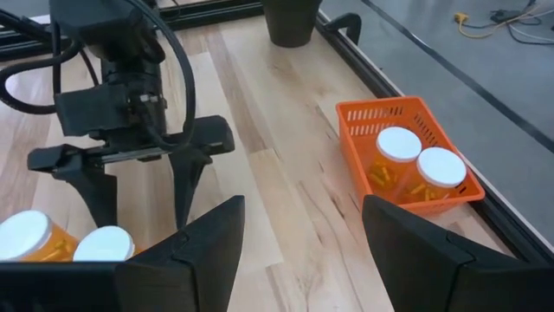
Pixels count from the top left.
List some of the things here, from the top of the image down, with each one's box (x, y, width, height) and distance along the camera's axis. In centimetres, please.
- black bin: [261, 0, 60, 48]; 49.2 cm
- yellow power cord: [454, 4, 86, 35]; 229.5 cm
- orange plastic basket: [337, 97, 148, 118]; 37.1 cm
- orange pill bottle: [366, 127, 56, 76]; 29.2 cm
- orange pill bottle: [403, 147, 64, 55]; 27.3 cm
- orange pill bottle: [0, 211, 78, 51]; 23.9 cm

